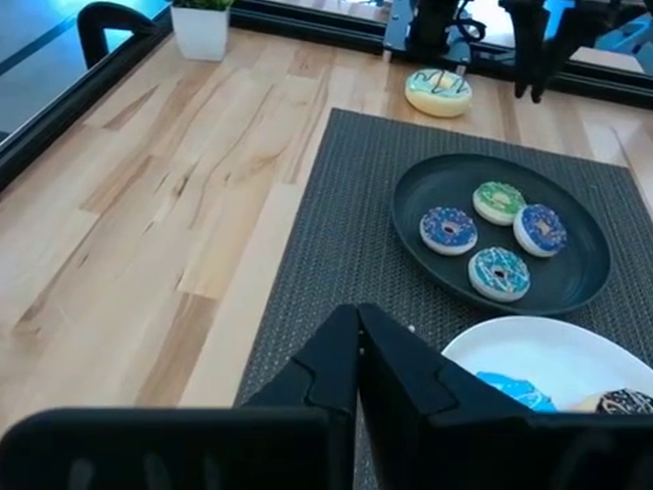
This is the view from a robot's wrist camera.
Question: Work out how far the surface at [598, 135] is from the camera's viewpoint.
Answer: approx. 22.8 inches

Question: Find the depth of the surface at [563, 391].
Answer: approx. 12.3 inches

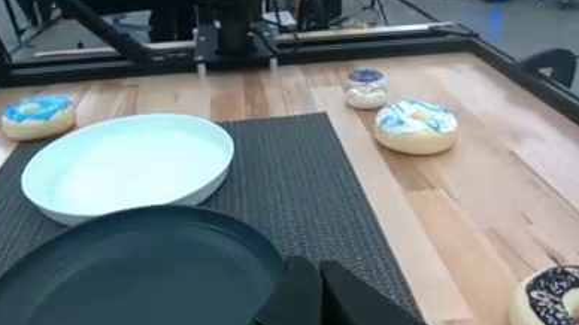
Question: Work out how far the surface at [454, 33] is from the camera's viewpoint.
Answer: approx. 31.9 inches

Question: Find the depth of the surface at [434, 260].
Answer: approx. 13.8 inches

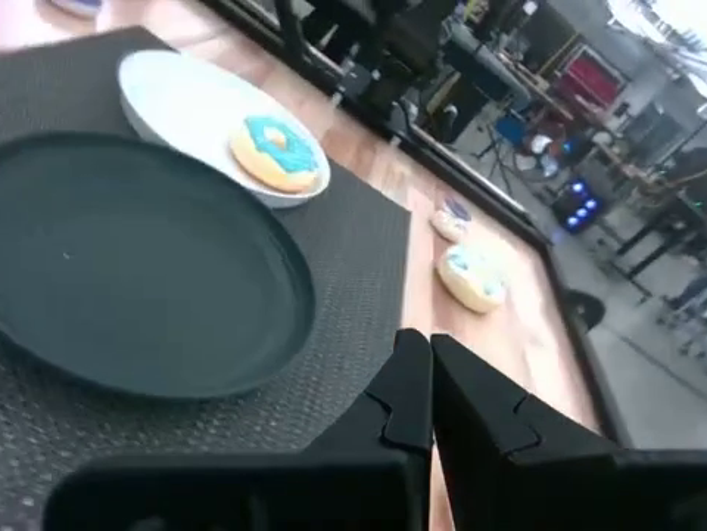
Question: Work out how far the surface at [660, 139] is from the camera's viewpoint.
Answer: approx. 146.2 inches

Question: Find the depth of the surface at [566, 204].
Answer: approx. 160.3 inches

